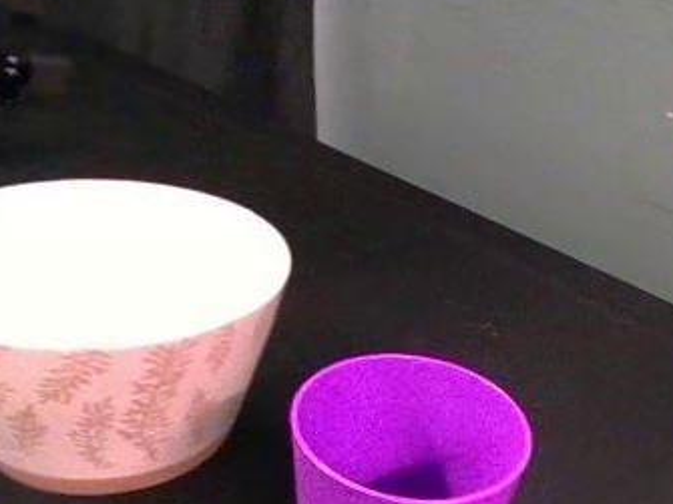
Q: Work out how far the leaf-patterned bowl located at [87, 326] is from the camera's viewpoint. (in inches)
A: 14in
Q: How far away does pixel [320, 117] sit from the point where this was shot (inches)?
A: 43in
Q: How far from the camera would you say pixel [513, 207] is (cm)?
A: 89cm
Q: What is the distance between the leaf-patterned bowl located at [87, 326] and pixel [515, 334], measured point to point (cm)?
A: 21cm
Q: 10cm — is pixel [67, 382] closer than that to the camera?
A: no
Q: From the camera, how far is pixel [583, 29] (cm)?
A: 78cm
